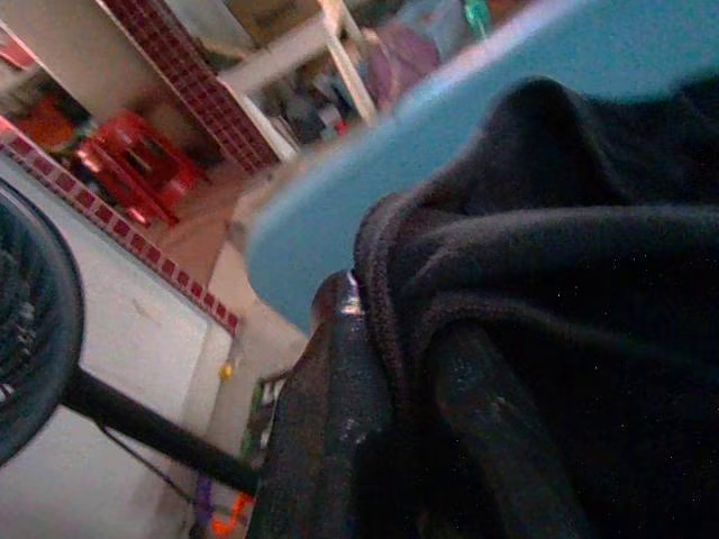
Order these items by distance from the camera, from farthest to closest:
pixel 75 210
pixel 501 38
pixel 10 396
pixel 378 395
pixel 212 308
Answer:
pixel 212 308 → pixel 75 210 → pixel 10 396 → pixel 501 38 → pixel 378 395

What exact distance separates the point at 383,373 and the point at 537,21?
0.840 ft

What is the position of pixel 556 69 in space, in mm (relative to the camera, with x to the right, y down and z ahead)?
(108, -114, 253)

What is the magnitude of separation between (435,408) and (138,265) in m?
1.15

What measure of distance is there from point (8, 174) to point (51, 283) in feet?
2.53

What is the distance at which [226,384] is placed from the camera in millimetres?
1133

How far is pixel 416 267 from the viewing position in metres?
0.07

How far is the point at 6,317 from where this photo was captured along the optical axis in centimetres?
33.3

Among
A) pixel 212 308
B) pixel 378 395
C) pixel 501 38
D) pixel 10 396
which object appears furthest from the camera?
pixel 212 308

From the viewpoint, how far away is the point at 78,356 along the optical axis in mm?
372

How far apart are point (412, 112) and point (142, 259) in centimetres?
99.3

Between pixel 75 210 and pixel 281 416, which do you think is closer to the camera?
pixel 281 416

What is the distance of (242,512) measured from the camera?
87.3 cm

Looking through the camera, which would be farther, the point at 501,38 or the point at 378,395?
the point at 501,38

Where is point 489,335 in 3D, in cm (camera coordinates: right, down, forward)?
(1.9, 1.0, 6.9)

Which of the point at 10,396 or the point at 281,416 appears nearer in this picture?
the point at 281,416

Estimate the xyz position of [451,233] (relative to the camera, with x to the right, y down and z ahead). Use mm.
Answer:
(14, -6, 75)

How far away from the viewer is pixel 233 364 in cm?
117.1

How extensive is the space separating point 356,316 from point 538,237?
32 millimetres

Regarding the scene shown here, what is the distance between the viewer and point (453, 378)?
0.201 ft

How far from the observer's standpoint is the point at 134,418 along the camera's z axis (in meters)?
0.51

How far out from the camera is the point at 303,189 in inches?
10.61

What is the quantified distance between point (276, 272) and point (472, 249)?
0.22m
